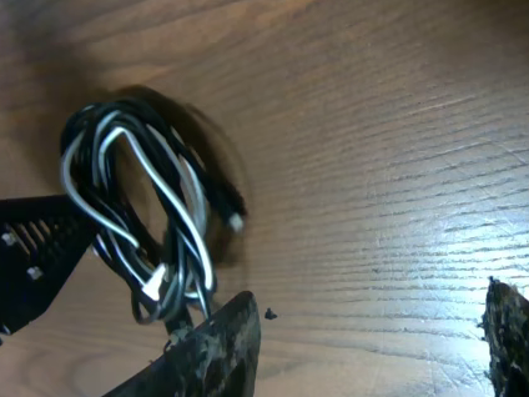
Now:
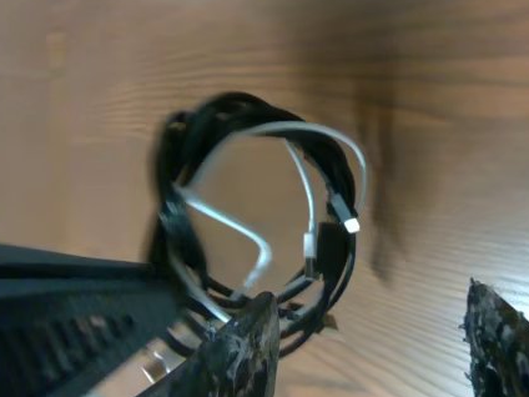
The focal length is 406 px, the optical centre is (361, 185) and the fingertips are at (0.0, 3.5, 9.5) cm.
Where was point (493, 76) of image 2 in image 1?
[187, 5]
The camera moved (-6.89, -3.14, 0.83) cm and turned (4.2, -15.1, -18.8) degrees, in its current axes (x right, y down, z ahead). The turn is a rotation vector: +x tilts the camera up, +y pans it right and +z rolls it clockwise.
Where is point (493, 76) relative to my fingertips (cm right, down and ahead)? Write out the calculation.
In image 1: (187, 5)
Lens distortion: small
Corrected for the turn = (187, 5) rotated by (-4.2, 15.1, 18.8) degrees = (360, 22)
Disparity in x = 360 - 493 = -133 px
Pixels from centre = 360 - 361 = -1 px
Depth = (focal length * move right - pixels from centre * move ahead) / disparity = (406 * (-6.89) - (-1) * 0.83) / (-133) = (-2797.34 - (-0.83)) / (-133) = -2796.51 / (-133) = 21.0 cm
Right of the camera = (x - centre x) * depth / focal length = (493 - 361) * 21.0 / 406 = 6.8 cm
Down from the camera = (y - centre y) * depth / focal length = (76 - 185) * 21.0 / 406 = -5.6 cm
From the fingertips = (right, down, depth) - fingertips = (6.8, -5.6, 21.0) - (0.0, 3.5, 9.5) = (6.8, -9.1, 11.5) cm
Between the fingers? no
